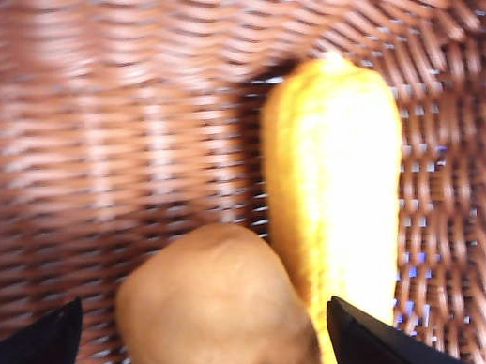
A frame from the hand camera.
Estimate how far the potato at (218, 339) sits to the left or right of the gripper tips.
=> right 0.3 centimetres
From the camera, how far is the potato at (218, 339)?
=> 11.9 centimetres
